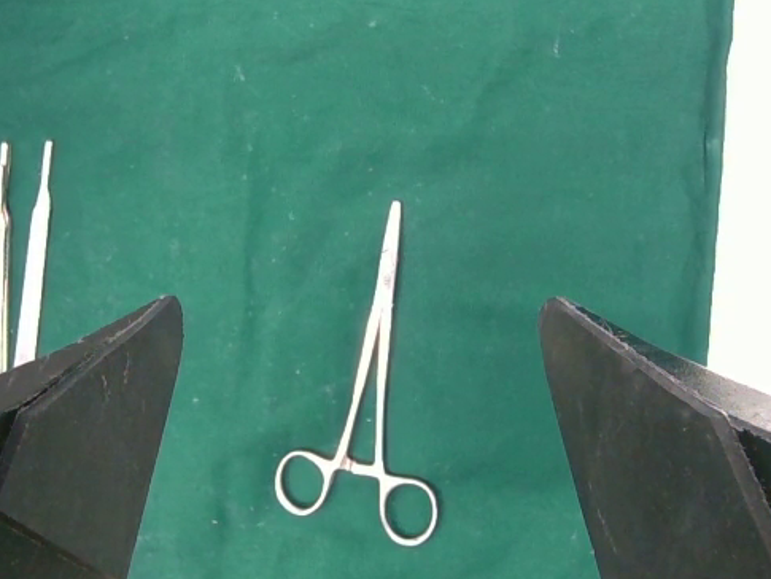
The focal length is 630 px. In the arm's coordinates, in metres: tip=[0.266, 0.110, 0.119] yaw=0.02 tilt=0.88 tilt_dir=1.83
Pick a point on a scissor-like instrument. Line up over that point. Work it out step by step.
Scissor-like instrument: at (379, 323)
Going straight down, the gripper lands at: (436, 276)
Gap right in the picture ≈ -0.023 m
Gap up in the picture ≈ -0.020 m
Picture right, in the arm's axes = (cos(yaw), sin(yaw)) = (cos(0.02), sin(0.02)) = (1.000, 0.020)
Picture up, in the arm's axes = (-sin(yaw), cos(yaw)) = (-0.020, 1.000)
Move = gap right × picture right + gap up × picture up = -0.023 × (1.000, 0.020) + (-0.020) × (-0.020, 1.000) = (-0.023, -0.020) m
Target = tip + move = (0.266, 0.110) + (-0.023, -0.020) = (0.243, 0.090) m
Length of the move = √((-0.023)² + (-0.020)²) = 0.030 m
Already lined up (within 0.02 m)? 0.030 ≥ 0.02, so no
